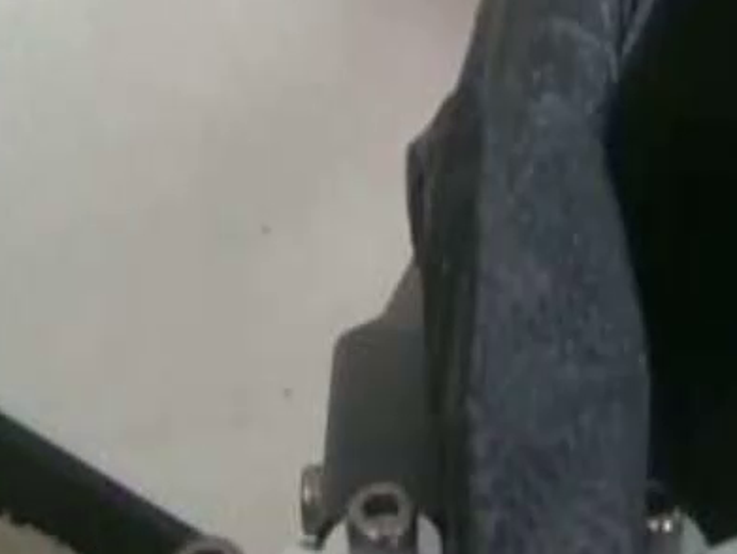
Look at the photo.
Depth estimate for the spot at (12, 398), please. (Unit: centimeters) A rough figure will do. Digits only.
54
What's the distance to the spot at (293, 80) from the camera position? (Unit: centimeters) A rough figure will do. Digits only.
42
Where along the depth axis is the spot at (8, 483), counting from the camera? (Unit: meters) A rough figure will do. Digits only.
0.57
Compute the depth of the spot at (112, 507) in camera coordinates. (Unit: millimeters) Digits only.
583
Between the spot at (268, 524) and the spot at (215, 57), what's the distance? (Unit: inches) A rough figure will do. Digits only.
10
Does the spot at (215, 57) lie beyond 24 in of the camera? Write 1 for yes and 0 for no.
0
